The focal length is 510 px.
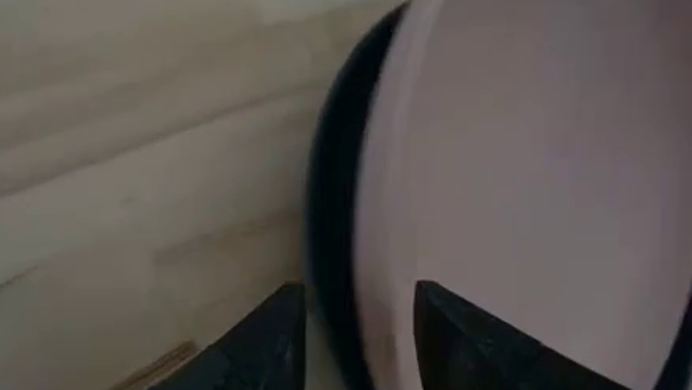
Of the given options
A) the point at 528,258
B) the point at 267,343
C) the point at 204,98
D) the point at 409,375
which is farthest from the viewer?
the point at 528,258

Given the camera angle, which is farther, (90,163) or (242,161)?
(242,161)

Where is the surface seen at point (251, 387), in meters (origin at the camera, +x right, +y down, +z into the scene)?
(-0.012, 0.024, 0.061)

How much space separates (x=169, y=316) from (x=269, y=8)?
0.366 ft

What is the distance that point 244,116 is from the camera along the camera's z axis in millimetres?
172

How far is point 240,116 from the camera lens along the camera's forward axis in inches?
6.75

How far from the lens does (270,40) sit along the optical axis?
0.182m

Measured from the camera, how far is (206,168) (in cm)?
16.2

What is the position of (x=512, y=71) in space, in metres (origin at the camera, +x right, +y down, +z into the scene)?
(0.054, -0.040, 0.173)

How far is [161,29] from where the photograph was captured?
6.45 inches

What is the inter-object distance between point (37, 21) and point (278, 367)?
0.133m

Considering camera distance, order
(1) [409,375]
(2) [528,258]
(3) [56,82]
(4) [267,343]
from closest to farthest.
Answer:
(4) [267,343] < (1) [409,375] < (3) [56,82] < (2) [528,258]

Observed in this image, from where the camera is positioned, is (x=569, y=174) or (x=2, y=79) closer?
(x=2, y=79)

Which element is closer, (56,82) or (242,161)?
(56,82)

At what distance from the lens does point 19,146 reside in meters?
0.138

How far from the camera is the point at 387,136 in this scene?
118 millimetres

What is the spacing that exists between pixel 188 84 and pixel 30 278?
75 millimetres

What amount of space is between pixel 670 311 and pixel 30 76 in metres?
0.251

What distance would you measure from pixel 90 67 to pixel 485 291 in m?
0.146

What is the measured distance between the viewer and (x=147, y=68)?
0.522 feet

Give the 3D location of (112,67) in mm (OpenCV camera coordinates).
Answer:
(-71, -39, 154)

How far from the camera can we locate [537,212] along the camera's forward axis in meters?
0.191

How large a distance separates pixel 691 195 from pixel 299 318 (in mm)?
203
